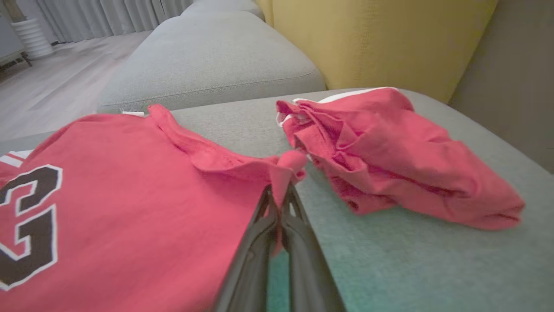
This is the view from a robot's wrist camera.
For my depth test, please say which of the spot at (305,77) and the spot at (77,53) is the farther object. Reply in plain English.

For the spot at (305,77) versus the spot at (77,53), the deeper object is the spot at (77,53).

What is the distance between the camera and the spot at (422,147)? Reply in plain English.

The camera is separated from the spot at (422,147) by 14.0 centimeters.

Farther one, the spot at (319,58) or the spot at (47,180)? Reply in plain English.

Seen from the camera, of the spot at (319,58) and the spot at (47,180) the further one is the spot at (319,58).

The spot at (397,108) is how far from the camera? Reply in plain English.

The spot at (397,108) has a depth from the camera of 22.4 centimeters.

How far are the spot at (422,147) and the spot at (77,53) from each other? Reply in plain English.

As the crow flies, the spot at (422,147) to the spot at (77,53) is 326.7 centimeters.

